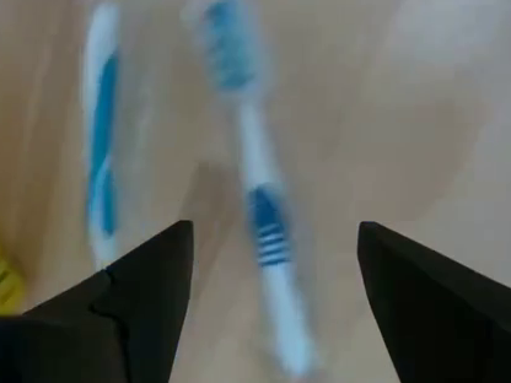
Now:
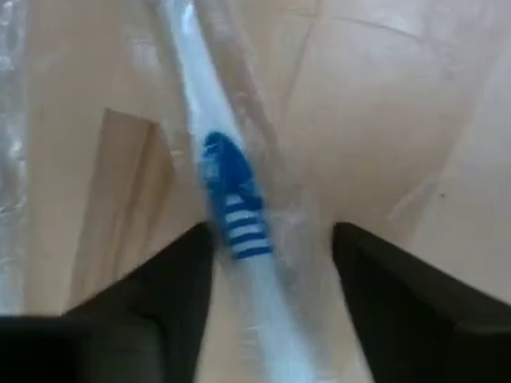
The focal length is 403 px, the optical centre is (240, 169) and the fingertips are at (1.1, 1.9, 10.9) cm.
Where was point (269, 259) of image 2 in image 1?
[287, 265]
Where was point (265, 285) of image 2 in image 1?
[284, 281]
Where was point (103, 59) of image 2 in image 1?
[202, 133]
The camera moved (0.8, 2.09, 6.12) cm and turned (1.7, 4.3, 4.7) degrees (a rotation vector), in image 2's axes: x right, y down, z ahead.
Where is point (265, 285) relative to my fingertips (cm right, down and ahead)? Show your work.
Match in image 1: (284, 281)
Lens distortion: small
With the camera's turn undone = (284, 281) rotated by (-1.7, -4.3, -4.7) degrees = (263, 290)
Disparity in y = 290 - 285 = 5 px, too small to triangulate
Depth ≈ 10.8 cm
Right of the camera = (x - centre x) × depth / focal length = (265 - 240) × 10.8 / 403 = 0.7 cm
Down from the camera = (y - centre y) × depth / focal length = (285 - 169) × 10.8 / 403 = 3.1 cm
From the fingertips = (right, down, depth) - fingertips = (0.7, 3.1, 10.8) - (1.1, 1.9, 10.9) = (-0.4, 1.2, -0.1) cm
Between the fingers? maybe
